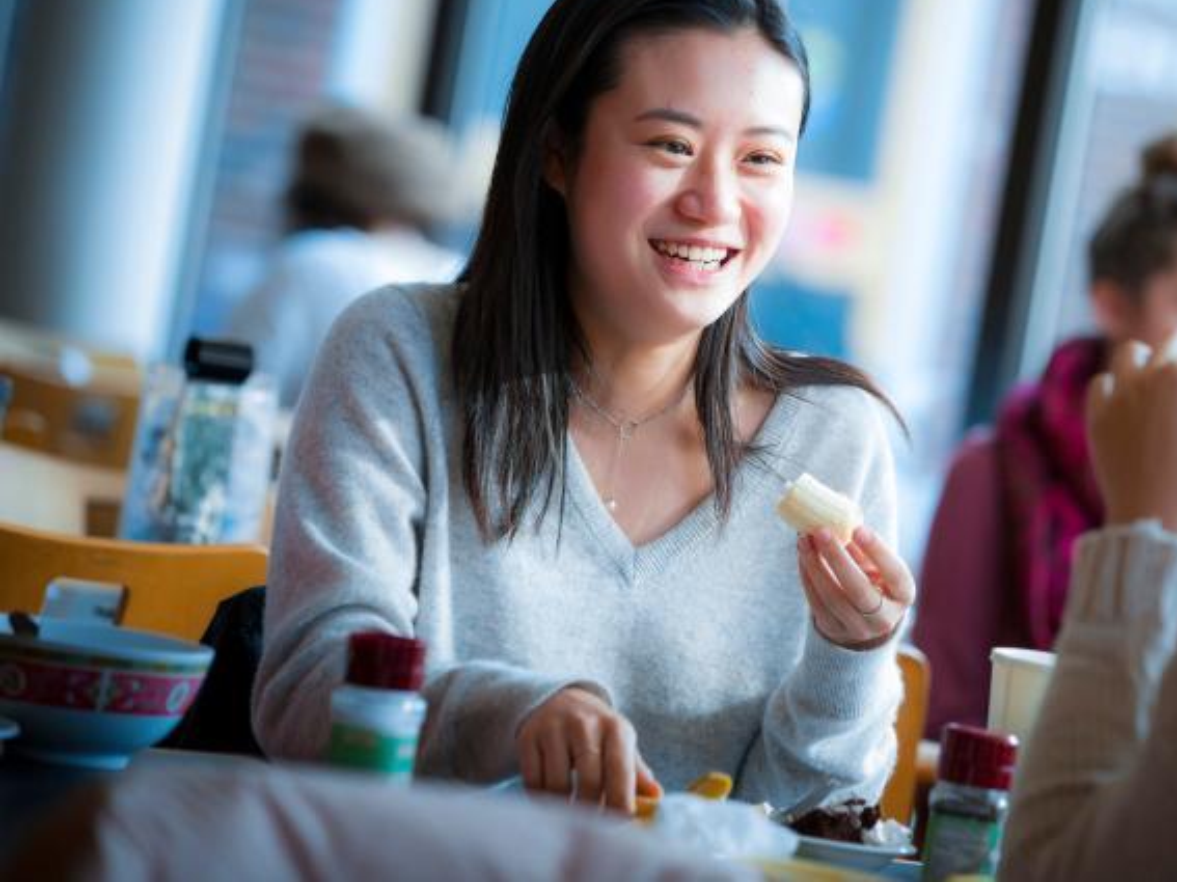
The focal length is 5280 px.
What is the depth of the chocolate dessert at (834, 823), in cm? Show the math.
Edge pixels: (795, 816), (878, 825)
Real span ≈ 4.9 cm
Span in the image = √((878 - 795)² + (825 - 816)²) = 83 px
Depth = focal length · real span / span in the image = 5280 · 4.9 / 83 = 311.7 cm
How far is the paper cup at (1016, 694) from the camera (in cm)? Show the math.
Edge pixels: (1021, 647), (1021, 743)
Real span ≈ 5.8 cm
Span in the image = 743 - 647 = 96 px
Depth = focal length · real span / span in the image = 5280 · 5.8 / 96 = 319.0 cm
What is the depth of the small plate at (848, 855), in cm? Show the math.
Edge pixels: (795, 849), (916, 864)
Real span ≈ 7.0 cm
Span in the image = √((916 - 795)² + (864 - 849)²) = 122 px
Depth = focal length · real span / span in the image = 5280 · 7.0 / 122 = 303.0 cm
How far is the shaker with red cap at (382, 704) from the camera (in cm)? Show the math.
Edge pixels: (375, 629), (375, 775)
Real span ≈ 8.0 cm
Span in the image = 775 - 629 = 146 px
Depth = focal length · real span / span in the image = 5280 · 8.0 / 146 = 289.3 cm
